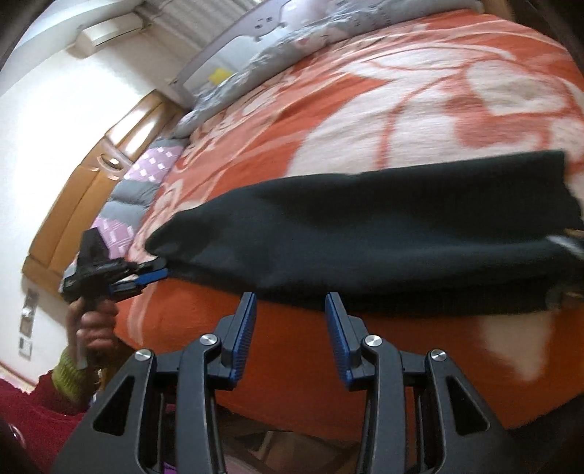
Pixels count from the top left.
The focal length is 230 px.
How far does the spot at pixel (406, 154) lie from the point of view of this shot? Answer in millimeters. 174 mm
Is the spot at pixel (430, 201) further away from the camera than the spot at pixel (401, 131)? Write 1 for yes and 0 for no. 0
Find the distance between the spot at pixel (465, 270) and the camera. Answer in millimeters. 99 mm
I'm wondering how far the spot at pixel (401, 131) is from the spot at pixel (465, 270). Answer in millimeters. 160 mm
